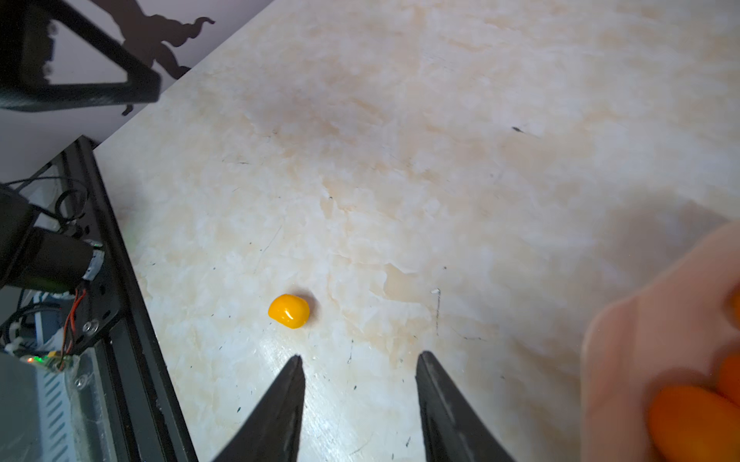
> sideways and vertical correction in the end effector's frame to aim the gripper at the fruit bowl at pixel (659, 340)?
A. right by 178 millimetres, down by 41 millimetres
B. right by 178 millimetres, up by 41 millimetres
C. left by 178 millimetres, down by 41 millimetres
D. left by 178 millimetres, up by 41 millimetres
A. right by 178 millimetres, down by 41 millimetres
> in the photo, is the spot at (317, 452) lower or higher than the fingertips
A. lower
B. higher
A. lower
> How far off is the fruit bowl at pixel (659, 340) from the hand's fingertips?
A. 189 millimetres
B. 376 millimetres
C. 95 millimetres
A. 189 millimetres
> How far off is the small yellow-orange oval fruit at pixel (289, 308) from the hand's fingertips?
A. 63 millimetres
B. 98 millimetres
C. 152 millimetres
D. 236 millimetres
C. 152 millimetres
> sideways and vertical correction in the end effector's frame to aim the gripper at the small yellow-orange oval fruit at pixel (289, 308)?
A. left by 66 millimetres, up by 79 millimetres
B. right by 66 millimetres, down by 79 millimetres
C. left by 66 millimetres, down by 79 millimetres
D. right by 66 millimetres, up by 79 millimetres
C. left by 66 millimetres, down by 79 millimetres
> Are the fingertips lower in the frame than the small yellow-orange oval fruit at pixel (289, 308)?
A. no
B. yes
B. yes
